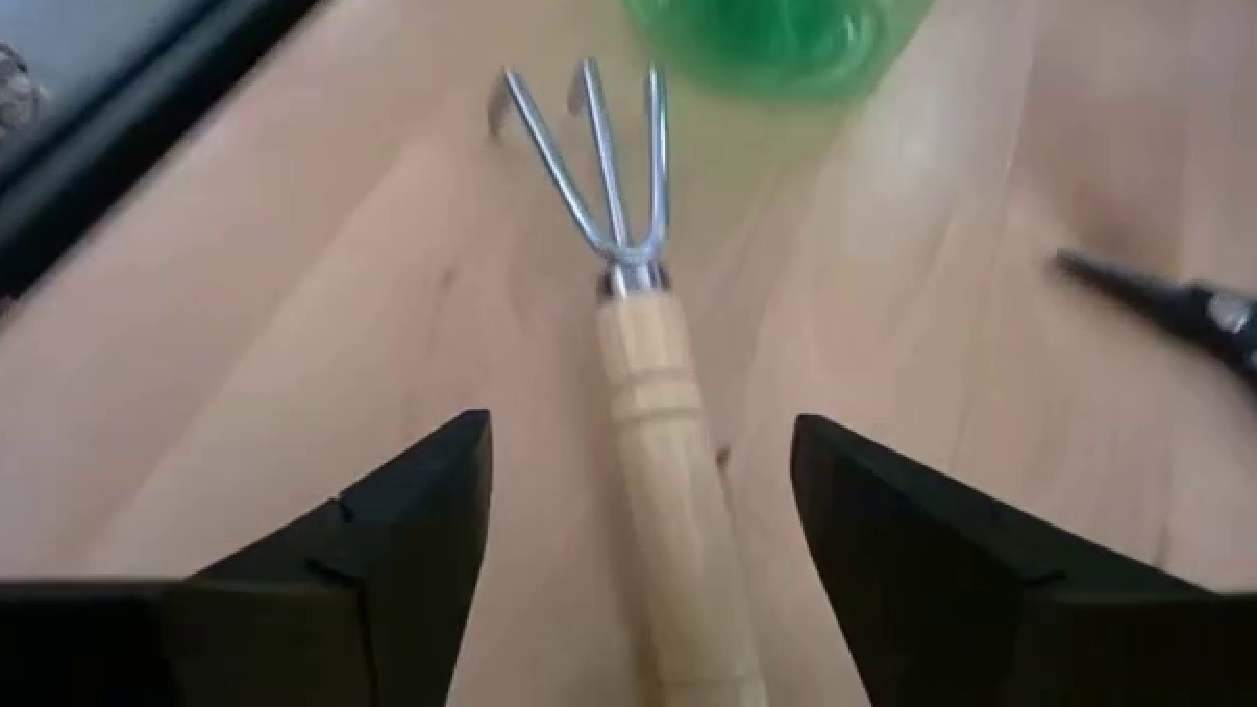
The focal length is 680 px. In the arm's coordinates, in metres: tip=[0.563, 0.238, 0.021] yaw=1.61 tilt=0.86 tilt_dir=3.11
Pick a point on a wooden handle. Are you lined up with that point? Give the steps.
Wooden handle: pixel (666, 453)
Spot straight below the gripper: (640, 465)
Gap right in the picture ≈ 0.004 m
Gap up in the picture ≈ 0.002 m
Picture right, in the arm's axes = (cos(yaw), sin(yaw)) = (cos(1.61), sin(1.61)) = (-0.039, 0.999)
Picture up, in the arm's axes = (-sin(yaw), cos(yaw)) = (-0.999, -0.039)
Move = gap right * picture right + gap up * picture up = 0.004 * (-0.039, 0.999) + 0.002 * (-0.999, -0.039) = (-0.002, 0.004) m
Goal = tip + move = (0.563, 0.238) + (-0.002, 0.004) = (0.561, 0.242) m
Length of the move = sqrt((-0.002)^2 + 0.004^2) = 0.004 m
Lined up (within 0.02 m)? 0.004 < 0.02, so yes
